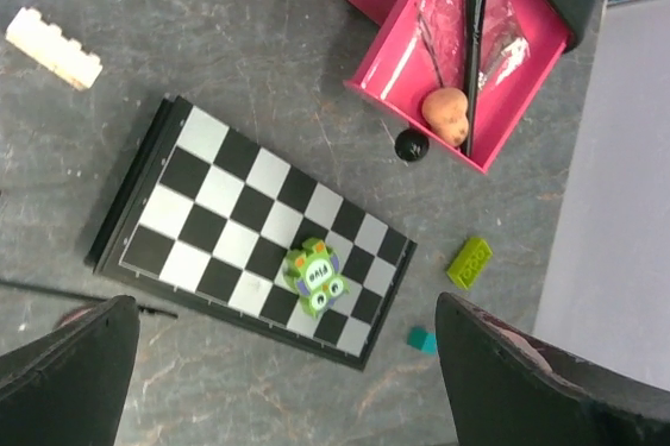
Input: Is the peach sponge's width under 1.5 centimeters? Reply YES or NO.
Output: NO
Input: Estimate, in the real 3D scene, the distance from the black brush located at (473, 36) to the peach sponge located at (445, 113). In cm, please. A rough figure will do.
Output: 7 centimeters
